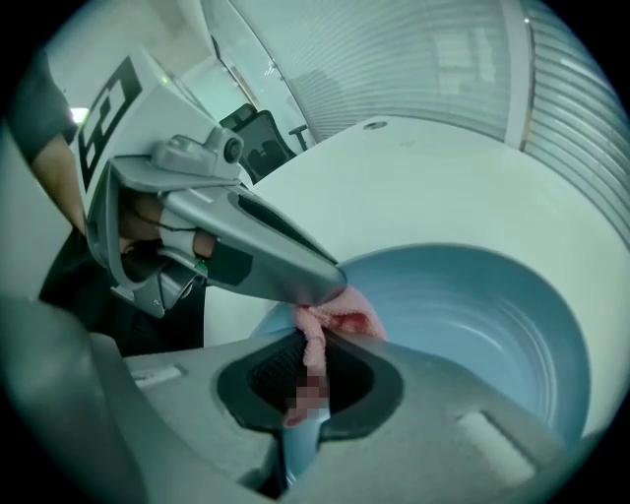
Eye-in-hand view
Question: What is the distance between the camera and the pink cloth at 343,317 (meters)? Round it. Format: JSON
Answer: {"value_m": 0.09}

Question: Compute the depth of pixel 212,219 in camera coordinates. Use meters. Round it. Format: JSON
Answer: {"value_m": 0.06}

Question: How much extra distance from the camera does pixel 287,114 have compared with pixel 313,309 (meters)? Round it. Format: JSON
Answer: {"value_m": 0.84}

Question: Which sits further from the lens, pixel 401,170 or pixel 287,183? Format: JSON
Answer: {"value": "pixel 287,183"}

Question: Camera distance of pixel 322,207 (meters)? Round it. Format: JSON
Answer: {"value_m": 0.20}

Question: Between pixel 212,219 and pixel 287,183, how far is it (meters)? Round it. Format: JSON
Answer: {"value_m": 0.27}

